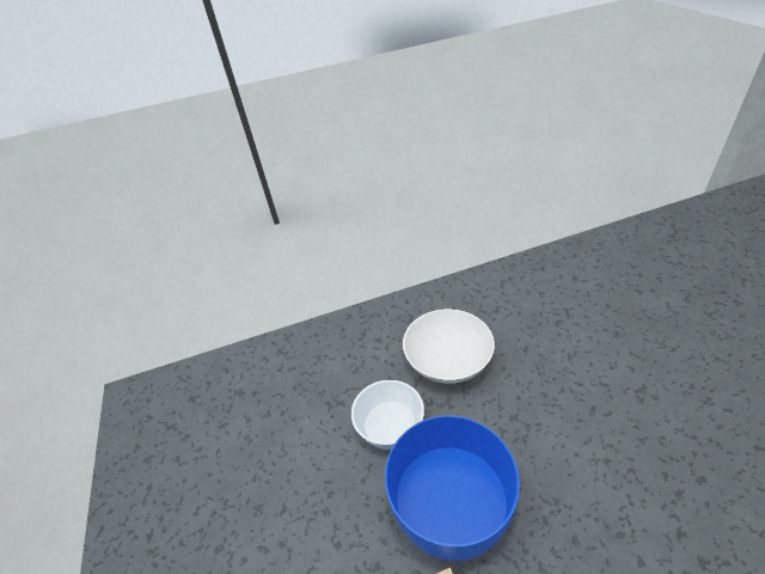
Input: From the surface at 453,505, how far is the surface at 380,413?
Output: 186mm
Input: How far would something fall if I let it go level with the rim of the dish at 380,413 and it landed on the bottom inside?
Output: 40mm
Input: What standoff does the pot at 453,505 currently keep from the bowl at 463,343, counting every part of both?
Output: 81mm
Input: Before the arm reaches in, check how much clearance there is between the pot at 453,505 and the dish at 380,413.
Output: 8mm
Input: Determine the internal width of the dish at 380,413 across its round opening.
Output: 108mm
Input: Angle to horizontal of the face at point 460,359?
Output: 1 degree
